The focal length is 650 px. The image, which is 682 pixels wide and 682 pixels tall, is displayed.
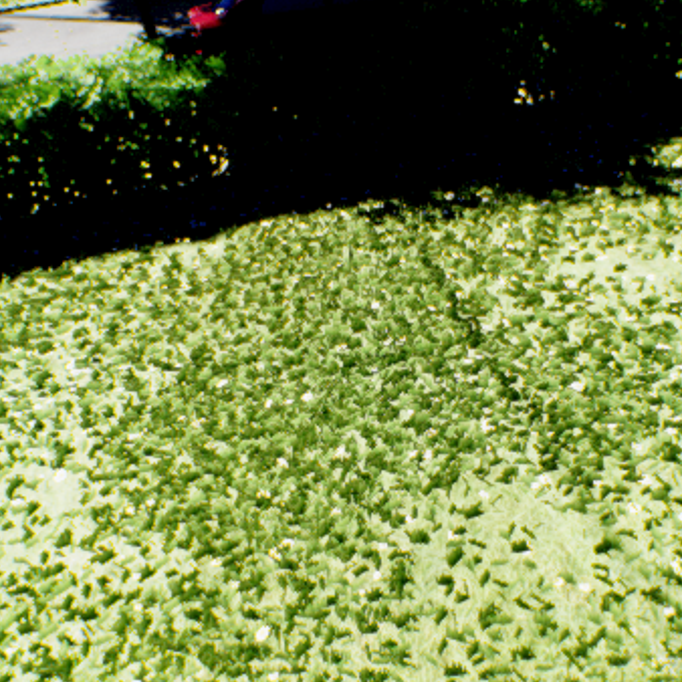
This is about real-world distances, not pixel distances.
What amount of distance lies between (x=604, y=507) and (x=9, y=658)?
3347mm

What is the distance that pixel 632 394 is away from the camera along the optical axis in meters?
4.26

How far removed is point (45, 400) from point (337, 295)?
262 cm

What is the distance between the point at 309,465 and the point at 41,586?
1.71 metres

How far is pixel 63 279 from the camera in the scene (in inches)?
291

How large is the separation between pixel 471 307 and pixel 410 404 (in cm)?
136

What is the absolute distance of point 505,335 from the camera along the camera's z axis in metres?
5.15

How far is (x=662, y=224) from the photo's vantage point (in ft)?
20.5

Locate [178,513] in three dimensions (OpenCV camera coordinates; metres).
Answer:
(-1.01, 1.09, 4.05)

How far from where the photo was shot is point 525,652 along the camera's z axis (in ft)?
9.17

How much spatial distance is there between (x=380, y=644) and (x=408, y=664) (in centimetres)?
17

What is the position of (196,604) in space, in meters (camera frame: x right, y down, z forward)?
(-0.79, 1.46, 3.52)

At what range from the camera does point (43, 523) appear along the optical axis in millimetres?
4245

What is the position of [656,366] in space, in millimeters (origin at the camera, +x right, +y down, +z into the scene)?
(2294, 193, 4539)

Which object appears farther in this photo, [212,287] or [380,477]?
[212,287]

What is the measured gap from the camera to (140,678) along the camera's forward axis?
3.16 metres

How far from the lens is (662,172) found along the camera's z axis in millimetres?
7347

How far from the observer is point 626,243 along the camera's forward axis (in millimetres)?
6024

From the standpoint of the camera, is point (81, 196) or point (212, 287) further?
point (81, 196)

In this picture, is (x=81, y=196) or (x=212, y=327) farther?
(x=81, y=196)

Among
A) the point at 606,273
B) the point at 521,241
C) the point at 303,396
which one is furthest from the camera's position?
the point at 521,241

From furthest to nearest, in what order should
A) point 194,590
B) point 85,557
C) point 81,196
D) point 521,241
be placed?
1. point 81,196
2. point 521,241
3. point 85,557
4. point 194,590

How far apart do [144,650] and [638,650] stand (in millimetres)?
2424
